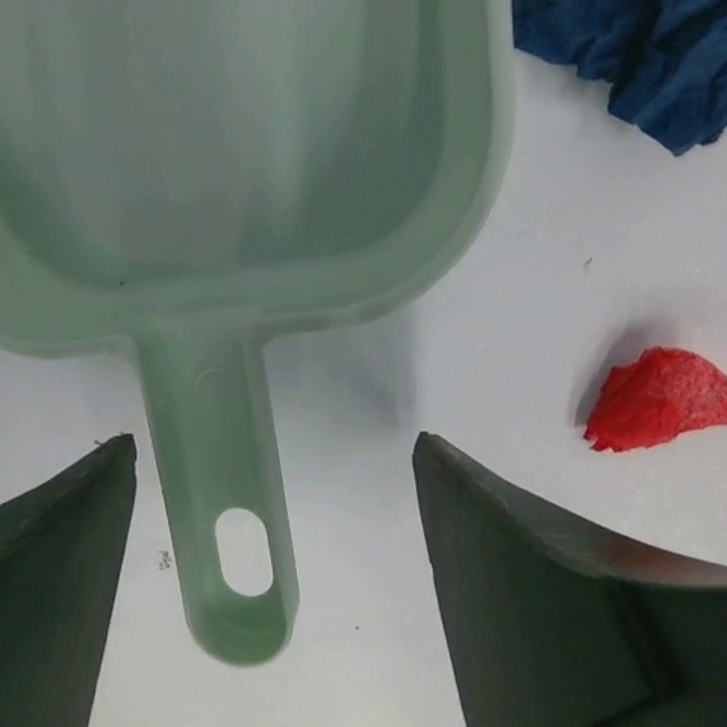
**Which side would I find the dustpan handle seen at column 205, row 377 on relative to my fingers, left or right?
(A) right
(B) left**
(B) left

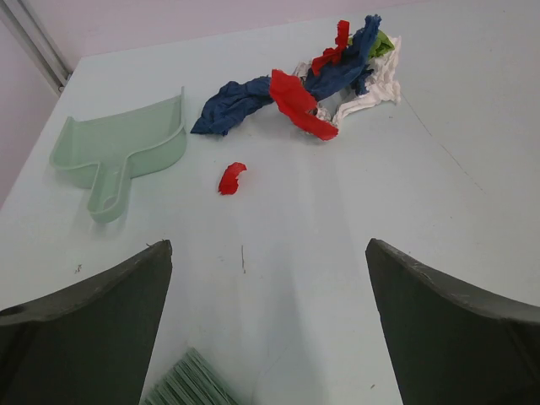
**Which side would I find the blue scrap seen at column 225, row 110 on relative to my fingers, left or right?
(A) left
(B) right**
(A) left

